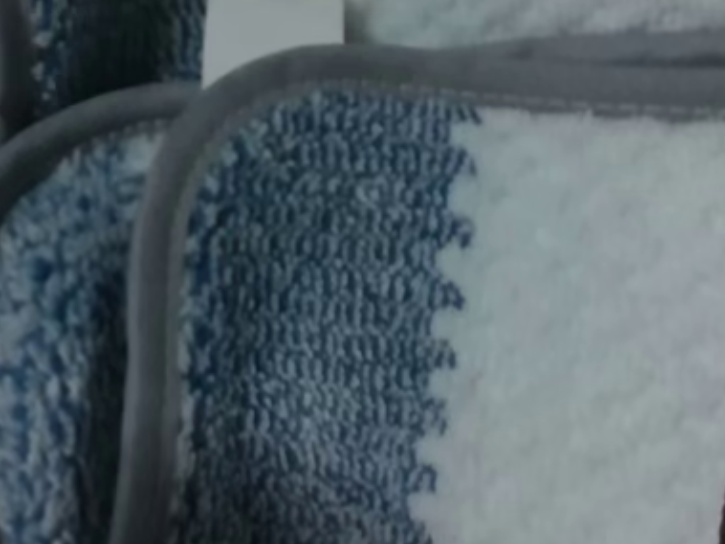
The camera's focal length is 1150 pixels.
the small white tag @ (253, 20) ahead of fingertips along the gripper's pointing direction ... 8 cm.
